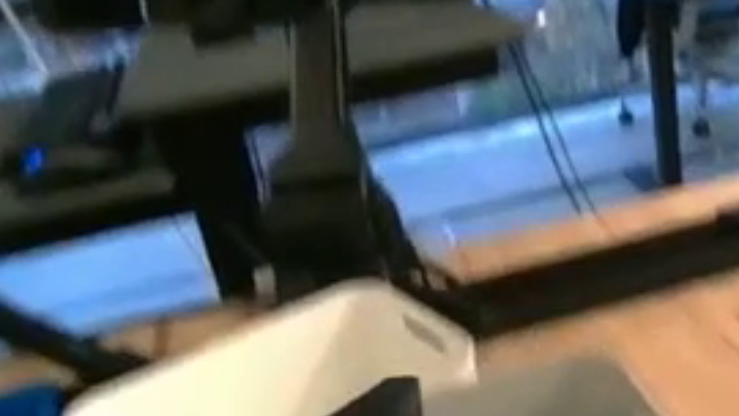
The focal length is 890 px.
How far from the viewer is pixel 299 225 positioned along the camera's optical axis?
24.42 inches

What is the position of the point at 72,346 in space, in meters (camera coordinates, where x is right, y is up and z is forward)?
(-0.195, -0.095, 0.647)

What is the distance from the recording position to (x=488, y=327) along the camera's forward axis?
0.678 meters

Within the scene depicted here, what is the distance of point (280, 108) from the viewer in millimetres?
992

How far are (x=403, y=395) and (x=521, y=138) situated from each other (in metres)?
3.516

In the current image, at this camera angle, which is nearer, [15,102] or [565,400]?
[565,400]

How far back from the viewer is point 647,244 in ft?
2.401

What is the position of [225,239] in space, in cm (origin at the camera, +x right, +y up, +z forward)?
(-15.0, -3.6, 102.2)

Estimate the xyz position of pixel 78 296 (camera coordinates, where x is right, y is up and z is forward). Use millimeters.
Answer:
(-824, -265, 2788)

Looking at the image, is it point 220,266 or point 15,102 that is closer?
point 220,266

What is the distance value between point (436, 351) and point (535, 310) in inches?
6.90

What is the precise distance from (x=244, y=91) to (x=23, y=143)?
0.322 m

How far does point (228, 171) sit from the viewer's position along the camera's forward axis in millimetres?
1015

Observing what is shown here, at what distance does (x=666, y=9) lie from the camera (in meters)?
2.638

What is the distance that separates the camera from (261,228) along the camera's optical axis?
2.061ft

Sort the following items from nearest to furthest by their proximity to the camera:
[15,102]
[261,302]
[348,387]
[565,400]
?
[565,400], [348,387], [261,302], [15,102]

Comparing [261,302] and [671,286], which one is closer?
[671,286]

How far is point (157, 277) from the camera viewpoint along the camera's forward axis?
280.0 cm

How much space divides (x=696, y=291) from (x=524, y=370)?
285 mm

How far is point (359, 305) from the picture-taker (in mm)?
570

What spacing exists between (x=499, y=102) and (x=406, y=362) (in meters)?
3.124

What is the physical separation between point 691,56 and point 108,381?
312.9 cm

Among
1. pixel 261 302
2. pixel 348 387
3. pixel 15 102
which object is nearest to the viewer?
pixel 348 387
